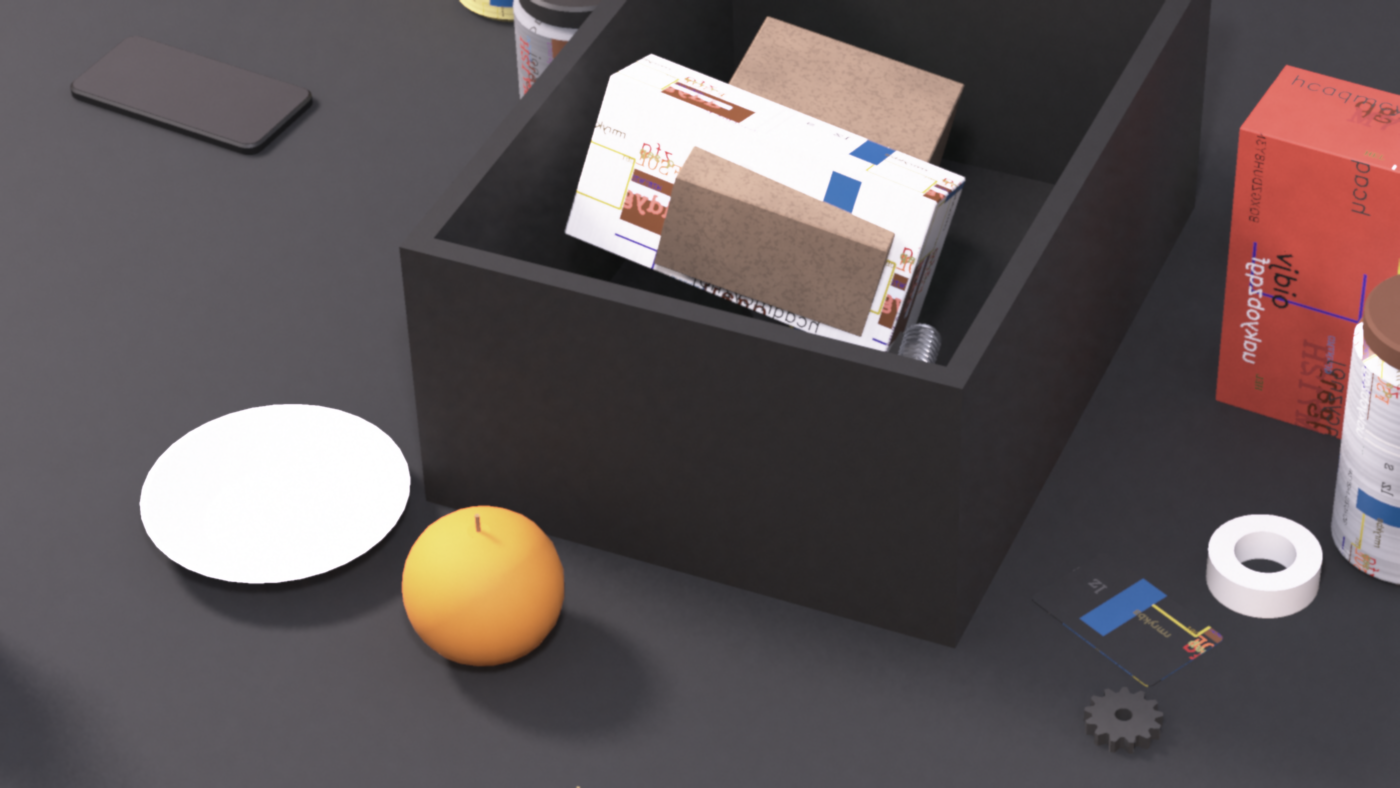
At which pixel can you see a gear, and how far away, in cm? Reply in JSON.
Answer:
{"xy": [1120, 731], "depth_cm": 166.2}

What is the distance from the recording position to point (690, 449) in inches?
67.42

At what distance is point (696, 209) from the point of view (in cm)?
174.6

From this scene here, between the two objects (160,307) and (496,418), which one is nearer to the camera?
(496,418)

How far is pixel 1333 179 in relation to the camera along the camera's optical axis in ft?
5.700

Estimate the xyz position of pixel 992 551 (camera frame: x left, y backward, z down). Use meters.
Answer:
(-0.149, -1.744, 0.080)

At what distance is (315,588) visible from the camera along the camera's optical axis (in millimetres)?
1769

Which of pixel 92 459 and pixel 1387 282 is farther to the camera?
pixel 92 459

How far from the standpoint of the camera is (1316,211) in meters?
1.754

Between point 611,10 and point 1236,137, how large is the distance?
0.417 metres

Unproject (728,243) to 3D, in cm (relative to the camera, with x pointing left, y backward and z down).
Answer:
(-1.5, -175.2, -7.7)

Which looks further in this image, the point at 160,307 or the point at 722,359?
the point at 160,307

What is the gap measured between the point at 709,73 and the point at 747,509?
392 mm

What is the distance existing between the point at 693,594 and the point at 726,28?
0.423m

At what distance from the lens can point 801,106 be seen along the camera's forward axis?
5.944 ft

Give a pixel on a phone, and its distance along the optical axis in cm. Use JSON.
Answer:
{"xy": [192, 95], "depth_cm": 210.3}

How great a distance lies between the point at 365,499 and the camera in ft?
5.935

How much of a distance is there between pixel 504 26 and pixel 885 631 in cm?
60.1

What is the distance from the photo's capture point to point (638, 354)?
168.7 centimetres
